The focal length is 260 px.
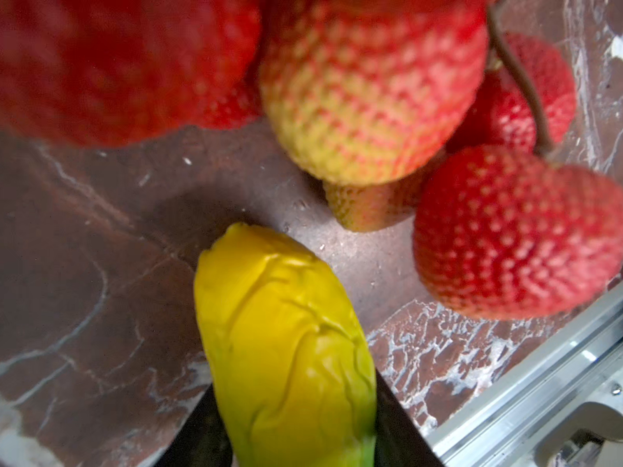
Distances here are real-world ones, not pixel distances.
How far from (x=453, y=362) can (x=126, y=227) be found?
170mm

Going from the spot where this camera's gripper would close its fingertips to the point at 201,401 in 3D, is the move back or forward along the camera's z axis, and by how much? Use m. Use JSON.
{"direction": "back", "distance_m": 0.022}

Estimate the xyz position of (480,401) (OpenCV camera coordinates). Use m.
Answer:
(0.106, 0.099, 0.170)

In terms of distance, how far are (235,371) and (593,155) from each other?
0.222 m

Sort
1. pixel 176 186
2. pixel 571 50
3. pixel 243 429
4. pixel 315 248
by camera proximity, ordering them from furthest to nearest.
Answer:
1. pixel 571 50
2. pixel 315 248
3. pixel 176 186
4. pixel 243 429

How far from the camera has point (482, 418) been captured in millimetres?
175

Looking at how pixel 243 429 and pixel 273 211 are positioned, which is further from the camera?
pixel 273 211

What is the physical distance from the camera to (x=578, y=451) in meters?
0.192

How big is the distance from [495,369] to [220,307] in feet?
0.597

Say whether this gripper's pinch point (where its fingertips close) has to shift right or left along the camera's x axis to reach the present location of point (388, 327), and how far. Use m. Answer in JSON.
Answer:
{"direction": "right", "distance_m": 0.041}

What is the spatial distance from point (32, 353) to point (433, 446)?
0.651 ft

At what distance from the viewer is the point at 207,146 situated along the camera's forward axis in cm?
8.2

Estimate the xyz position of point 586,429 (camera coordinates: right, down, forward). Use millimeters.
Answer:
(195, 130, 195)

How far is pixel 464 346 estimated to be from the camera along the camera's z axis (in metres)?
0.152

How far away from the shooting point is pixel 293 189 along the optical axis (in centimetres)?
9.5

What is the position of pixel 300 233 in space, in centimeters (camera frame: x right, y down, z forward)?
(-0.4, 0.0, 9.9)

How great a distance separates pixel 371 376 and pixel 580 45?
0.185 meters

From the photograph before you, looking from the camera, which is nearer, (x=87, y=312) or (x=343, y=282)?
(x=87, y=312)

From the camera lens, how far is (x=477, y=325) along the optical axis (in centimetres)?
15.3

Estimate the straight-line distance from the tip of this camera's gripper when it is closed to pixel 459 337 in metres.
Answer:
0.102

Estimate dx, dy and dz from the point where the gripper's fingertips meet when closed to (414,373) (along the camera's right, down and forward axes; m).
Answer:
(0.059, 0.019, 0.047)

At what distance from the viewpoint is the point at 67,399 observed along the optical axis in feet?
0.268

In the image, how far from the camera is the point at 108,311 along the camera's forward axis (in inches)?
3.18

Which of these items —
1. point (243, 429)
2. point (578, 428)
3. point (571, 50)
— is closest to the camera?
point (243, 429)

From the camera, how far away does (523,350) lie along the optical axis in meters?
0.176

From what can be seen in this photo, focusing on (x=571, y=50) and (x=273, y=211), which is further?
(x=571, y=50)

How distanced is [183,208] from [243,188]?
0.020 meters
